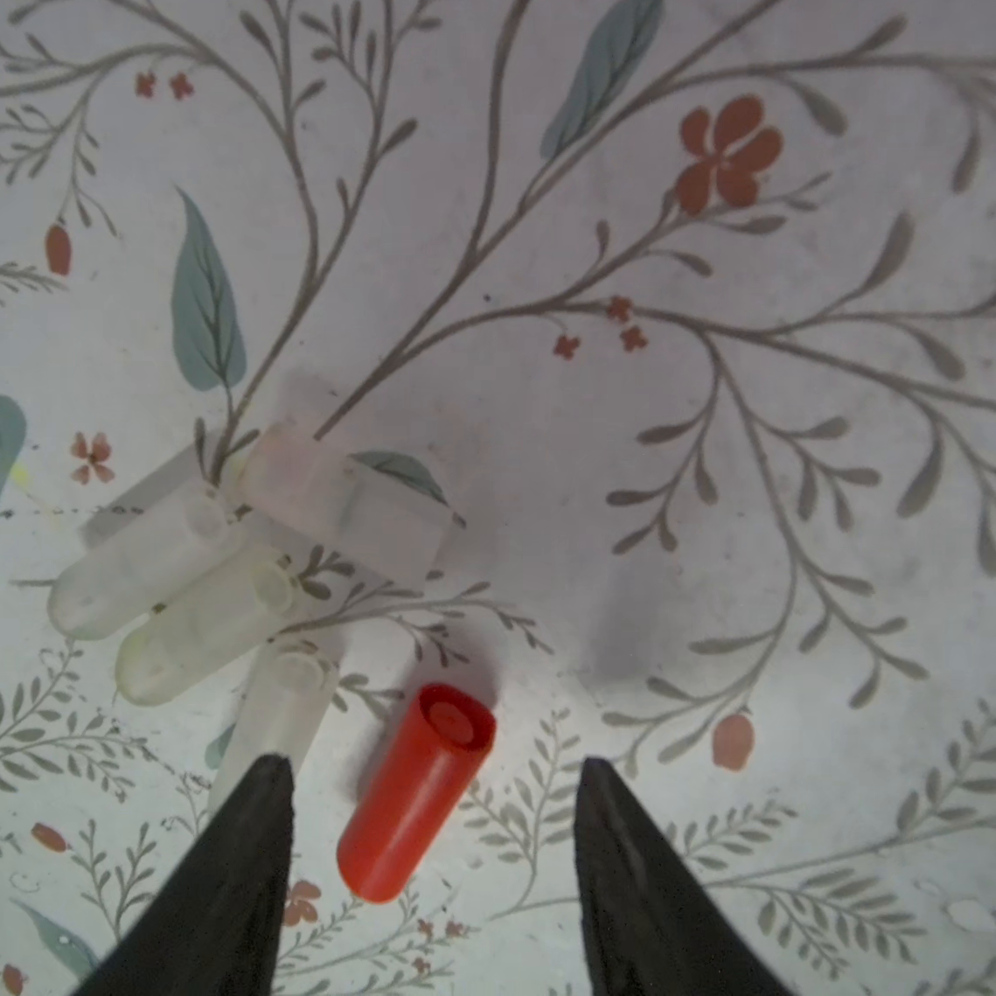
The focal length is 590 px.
Measured along the approach axis, the fingertips are short of the red plastic cap by 0.008m.
Lining my fingers up with the red plastic cap takes a sideways move of 0.003m to the left.
